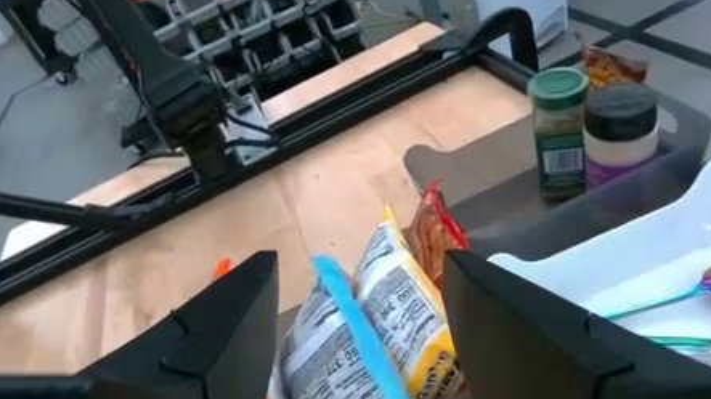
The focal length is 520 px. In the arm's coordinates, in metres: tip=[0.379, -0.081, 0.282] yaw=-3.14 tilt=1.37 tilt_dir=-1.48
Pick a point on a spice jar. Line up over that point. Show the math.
Spice jar: pixel (621, 122)
Going straight down, the gripper lands: below the image
Offset right in the image: about 0.155 m
Offset up in the image: about 0.236 m
Image right, in the arm's axes = (cos(yaw), sin(yaw)) = (cos(-3.14), sin(-3.14)) = (-1.000, -0.002)
Image up, in the arm's axes = (-sin(yaw), cos(yaw)) = (0.002, -1.000)
Move = offset right * image right + offset up * image up = 0.155 * (-1.000, -0.002) + 0.236 * (0.002, -1.000) = (-0.155, -0.236) m
New position = tip + move = (0.379, -0.081) + (-0.155, -0.236) = (0.224, -0.317) m
Length of the move = sqrt((-0.155)^2 + (-0.236)^2) = 0.282 m
Lined up already (within 0.02 m)? 0.282 >= 0.02, so no
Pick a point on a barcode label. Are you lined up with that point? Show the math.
Barcode label: pixel (560, 161)
Going straight down, the gripper lands: below the image
Offset right in the image: about 0.126 m
Offset up in the image: about 0.284 m
Image right, in the arm's axes = (cos(yaw), sin(yaw)) = (cos(-3.14), sin(-3.14)) = (-1.000, -0.002)
Image up, in the arm's axes = (-sin(yaw), cos(yaw)) = (0.002, -1.000)
Move = offset right * image right + offset up * image up = 0.126 * (-1.000, -0.002) + 0.284 * (0.002, -1.000) = (-0.125, -0.284) m
New position = tip + move = (0.379, -0.081) + (-0.125, -0.284) = (0.254, -0.365) m
Length of the move = sqrt((-0.125)^2 + (-0.284)^2) = 0.310 m
Lined up (within 0.02 m)? 0.310 >= 0.02, so no
